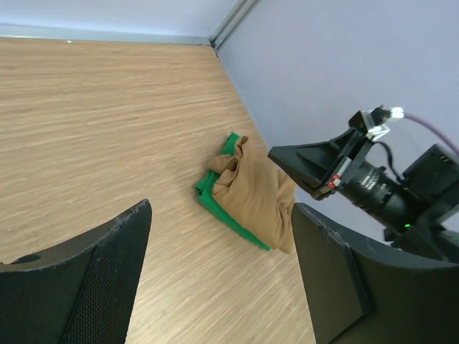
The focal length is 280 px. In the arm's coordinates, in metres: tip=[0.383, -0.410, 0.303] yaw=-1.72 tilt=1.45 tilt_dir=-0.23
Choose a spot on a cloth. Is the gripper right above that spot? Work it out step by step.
Cloth: at (254, 191)
Going straight down, the gripper lands at: (93, 285)
Offset right in the image ≈ 0.199 m
Offset up in the image ≈ 0.155 m
Image right, in the arm's axes = (cos(yaw), sin(yaw)) = (cos(-1.72), sin(-1.72)) = (-0.149, -0.989)
Image up, in the arm's axes = (-sin(yaw), cos(yaw)) = (0.989, -0.149)
Move = offset right · image right + offset up · image up = 0.199 · (-0.149, -0.989) + 0.155 · (0.989, -0.149) = (0.124, -0.220) m
Target = tip + move = (0.383, -0.410) + (0.124, -0.220) = (0.507, -0.630) m
Distance to move = √(0.124² + (-0.220)²) = 0.253 m
Lined up (within 0.02 m)? 0.253 ≥ 0.02, so no
